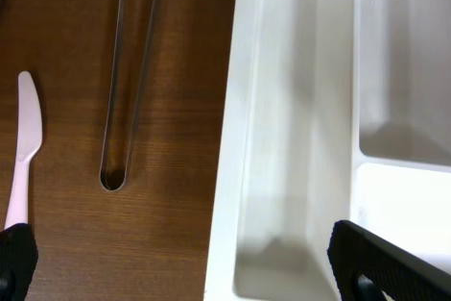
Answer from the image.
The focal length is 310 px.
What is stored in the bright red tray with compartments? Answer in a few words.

The tray is white, not red.

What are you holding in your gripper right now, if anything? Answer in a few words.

Nothing, it's empty.

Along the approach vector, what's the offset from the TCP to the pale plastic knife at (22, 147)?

0.165 m.

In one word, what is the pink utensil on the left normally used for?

Cutting

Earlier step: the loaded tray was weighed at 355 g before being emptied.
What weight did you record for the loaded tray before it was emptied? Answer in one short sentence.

The loaded tray weighed 355 g.

